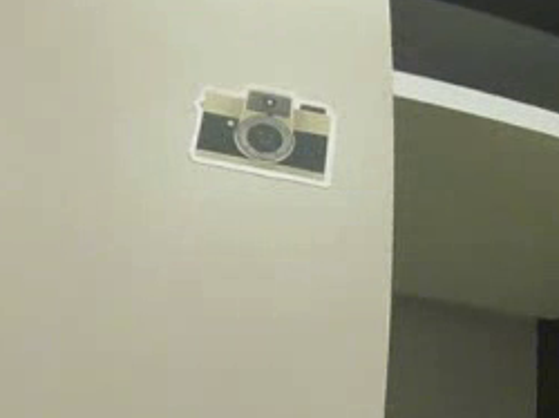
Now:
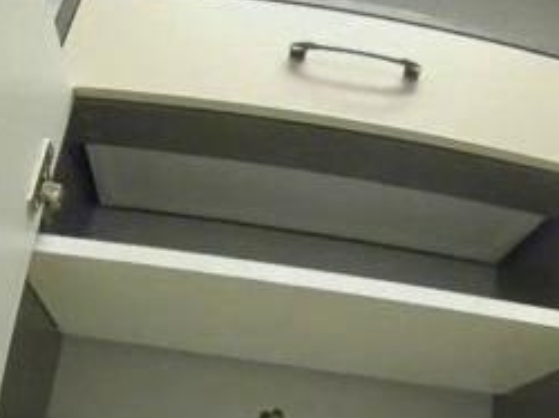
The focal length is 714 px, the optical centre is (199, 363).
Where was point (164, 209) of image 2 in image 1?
hidden
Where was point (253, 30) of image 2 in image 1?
out of view
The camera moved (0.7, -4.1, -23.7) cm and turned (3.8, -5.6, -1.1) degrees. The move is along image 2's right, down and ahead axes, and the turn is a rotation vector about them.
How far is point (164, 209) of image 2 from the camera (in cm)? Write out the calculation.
Same point in image 1: hidden, so can't triangulate
Estimated depth: about 79.3 cm
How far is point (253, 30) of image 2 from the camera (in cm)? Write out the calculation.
Same point in image 1: out of view, so can't triangulate
Estimated depth: about 53.5 cm
